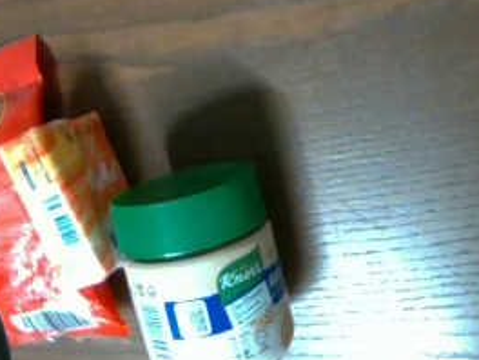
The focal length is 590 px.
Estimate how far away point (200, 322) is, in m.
0.234
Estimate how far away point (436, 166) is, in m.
0.262
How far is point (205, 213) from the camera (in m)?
0.233
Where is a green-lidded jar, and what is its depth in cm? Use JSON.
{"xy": [191, 222], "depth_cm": 23.2}
